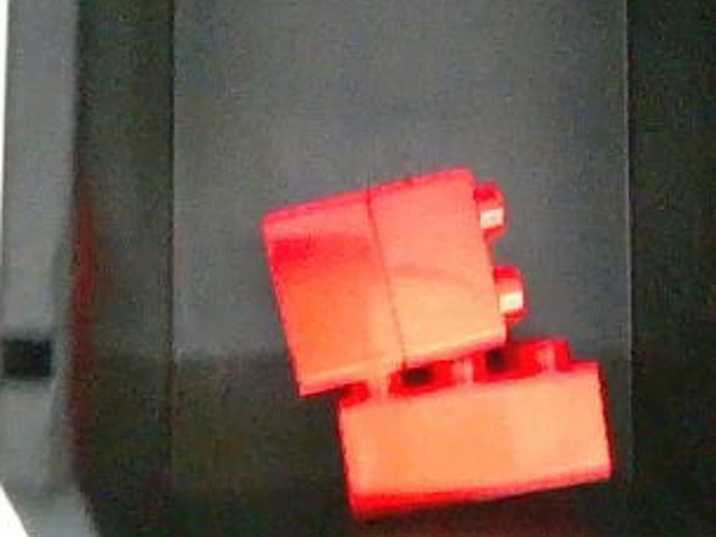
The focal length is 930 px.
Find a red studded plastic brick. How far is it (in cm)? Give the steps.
Pixel: (465, 427)
Opposite edges: (343, 449), (601, 405)
Size in the image = √((601 − 343)² + (449 − 405)²) = 262 px
Real size ≈ 4.7 cm
Distance from the camera = focal length × real size ÷ size in the image = 930 × 4.7 ÷ 262 = 16.7 cm
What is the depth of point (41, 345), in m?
0.116
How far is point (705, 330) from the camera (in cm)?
16.7
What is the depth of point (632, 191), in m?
0.201
